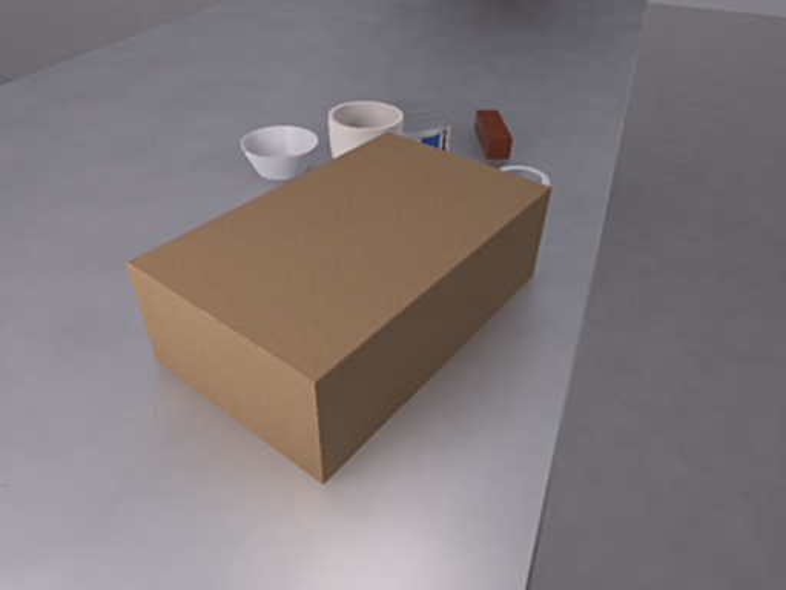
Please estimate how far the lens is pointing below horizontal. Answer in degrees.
39

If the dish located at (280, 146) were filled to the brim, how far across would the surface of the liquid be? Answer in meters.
0.065

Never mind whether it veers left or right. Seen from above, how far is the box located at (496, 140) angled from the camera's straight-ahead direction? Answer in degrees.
5

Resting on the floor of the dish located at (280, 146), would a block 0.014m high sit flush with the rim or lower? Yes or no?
Yes

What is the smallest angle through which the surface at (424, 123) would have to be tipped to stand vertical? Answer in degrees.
88

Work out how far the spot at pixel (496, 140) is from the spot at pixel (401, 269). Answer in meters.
0.298

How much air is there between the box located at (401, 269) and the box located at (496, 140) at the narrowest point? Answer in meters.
0.141

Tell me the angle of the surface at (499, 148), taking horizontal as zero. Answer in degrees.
90

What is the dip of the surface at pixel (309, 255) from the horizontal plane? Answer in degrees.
0

